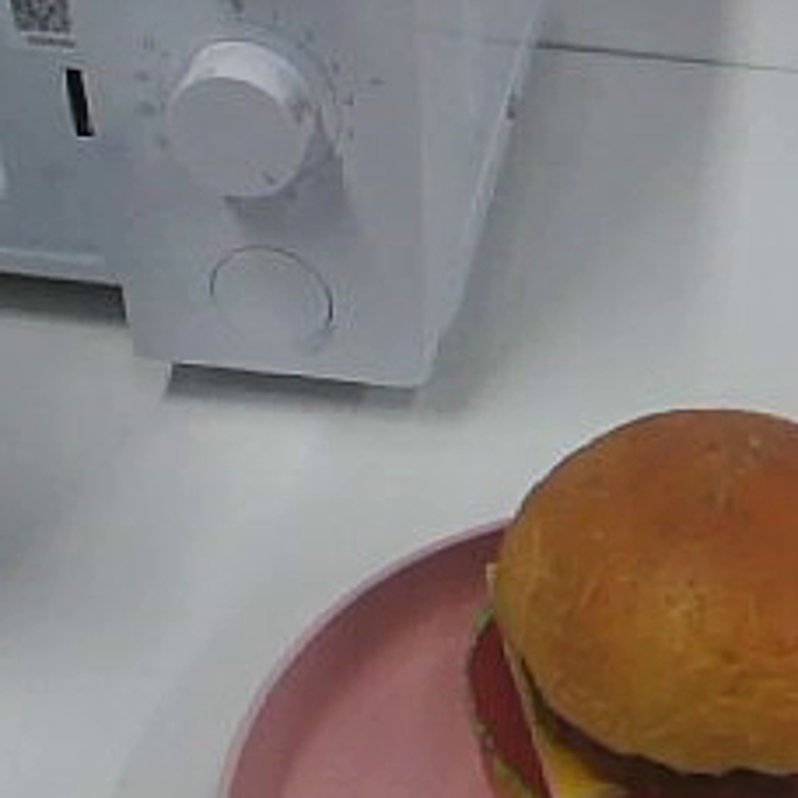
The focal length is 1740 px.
Prompt: To tow the round button at 274,299 further from the centre of the photo, which side of it should the rope be tied to, left or right?
Response: left

Prompt: Which way would you flick the burger, right or left from the camera's view, to widen its gap to the round button at 274,299?
Response: right

Prompt: Suppose the timer knob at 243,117 and the burger swapped spots. In the image, which side of the timer knob would the burger then be on: left or right?
Response: left

